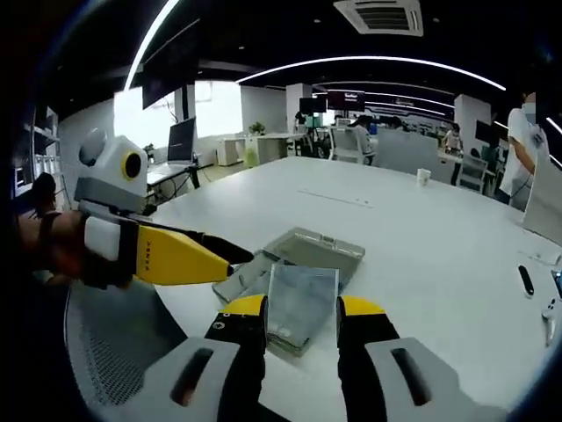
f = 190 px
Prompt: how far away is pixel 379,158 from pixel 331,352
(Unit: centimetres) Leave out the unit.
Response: 125.9

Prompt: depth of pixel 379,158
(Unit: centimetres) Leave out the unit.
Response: 117.3

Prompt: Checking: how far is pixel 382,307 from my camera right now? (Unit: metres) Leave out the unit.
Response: 0.247

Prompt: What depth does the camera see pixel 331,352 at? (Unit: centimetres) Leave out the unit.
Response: 18.9

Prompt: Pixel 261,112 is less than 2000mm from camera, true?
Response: No.

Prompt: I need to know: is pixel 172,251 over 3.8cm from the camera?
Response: Yes.

